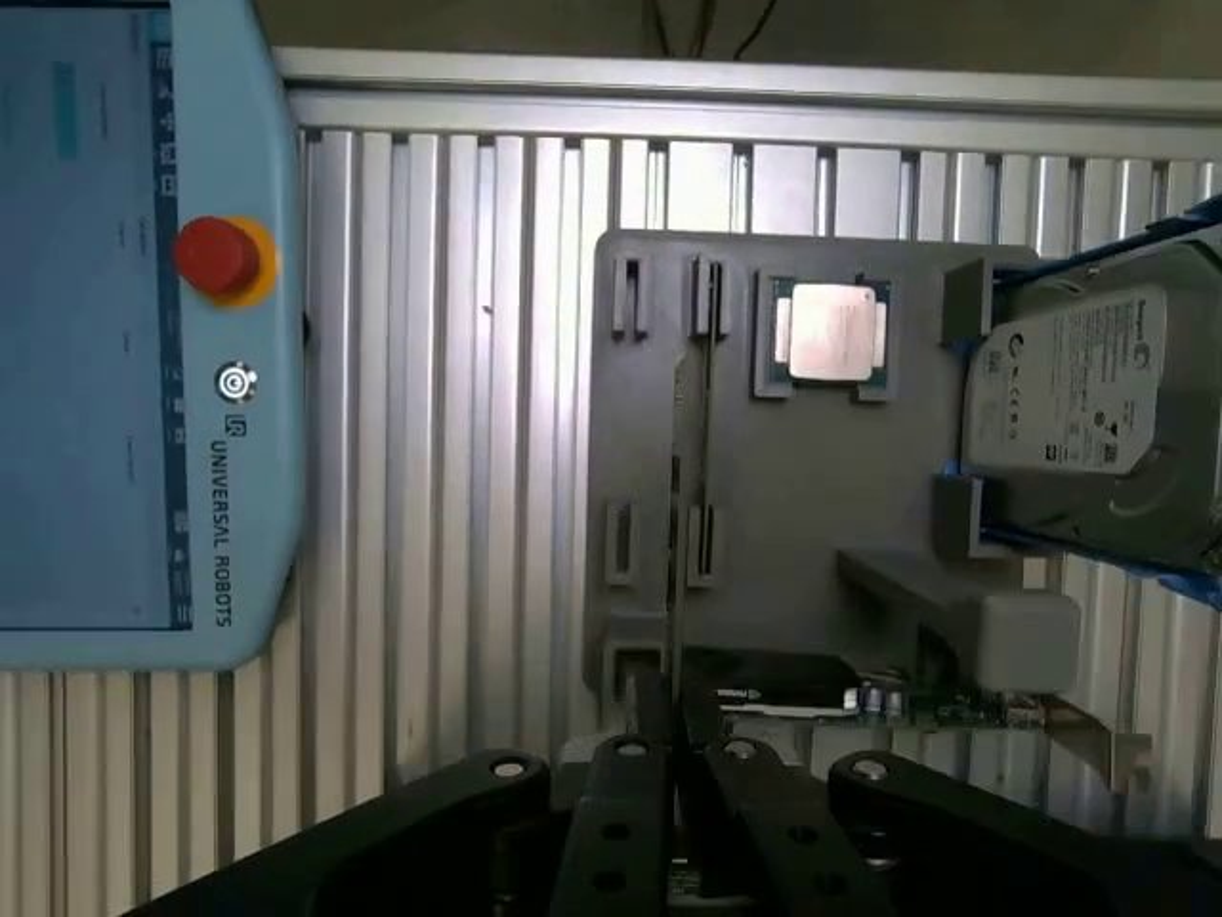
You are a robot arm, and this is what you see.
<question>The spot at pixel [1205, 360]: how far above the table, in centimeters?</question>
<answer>It's 14.5 cm up.</answer>
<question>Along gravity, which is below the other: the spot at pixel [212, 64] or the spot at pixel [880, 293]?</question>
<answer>It's the spot at pixel [880, 293].</answer>
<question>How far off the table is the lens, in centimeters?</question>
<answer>It's 35.5 cm up.</answer>
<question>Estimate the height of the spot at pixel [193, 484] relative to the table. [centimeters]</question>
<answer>Its height is 4.1 cm.</answer>
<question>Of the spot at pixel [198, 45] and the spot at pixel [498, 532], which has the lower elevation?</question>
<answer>It's the spot at pixel [498, 532].</answer>
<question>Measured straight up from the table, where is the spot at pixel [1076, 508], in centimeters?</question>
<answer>It's 9.5 cm up.</answer>
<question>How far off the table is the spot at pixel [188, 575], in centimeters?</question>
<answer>It's 3.4 cm up.</answer>
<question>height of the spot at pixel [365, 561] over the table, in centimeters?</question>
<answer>Its height is 0.0 cm.</answer>
